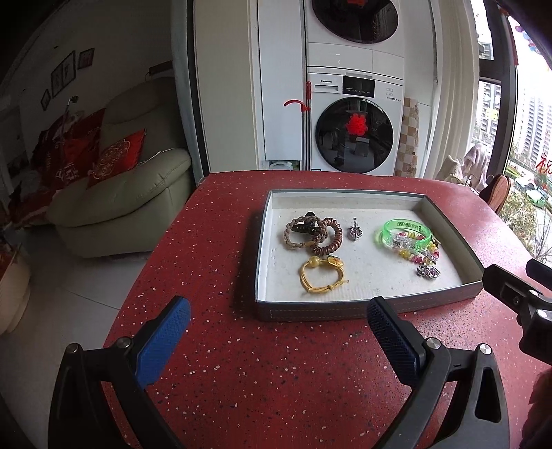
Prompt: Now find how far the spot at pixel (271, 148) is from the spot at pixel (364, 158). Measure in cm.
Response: 60.0

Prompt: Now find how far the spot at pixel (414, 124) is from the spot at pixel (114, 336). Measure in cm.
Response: 166.5

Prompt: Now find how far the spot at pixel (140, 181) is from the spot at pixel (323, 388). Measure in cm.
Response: 93.3

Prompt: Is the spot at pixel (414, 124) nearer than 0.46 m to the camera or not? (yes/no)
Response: no

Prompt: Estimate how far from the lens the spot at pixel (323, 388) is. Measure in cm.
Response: 14.5

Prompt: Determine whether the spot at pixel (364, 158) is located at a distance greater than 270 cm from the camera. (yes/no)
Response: no

